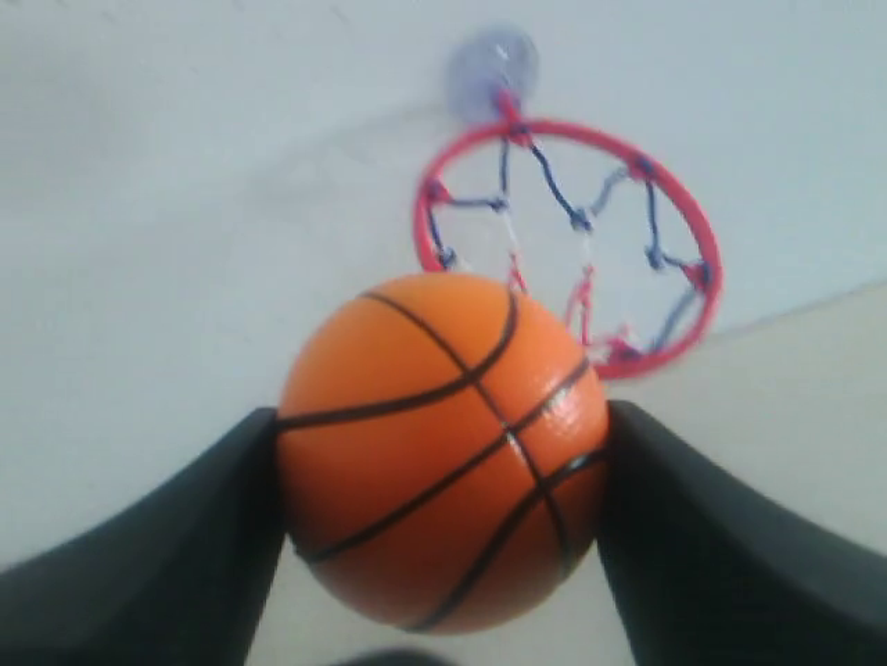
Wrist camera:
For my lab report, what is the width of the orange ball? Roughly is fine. From the image, the width of the orange ball is estimated at 0.05 metres.
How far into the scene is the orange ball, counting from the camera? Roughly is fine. The camera depth at the orange ball is 0.10 metres.
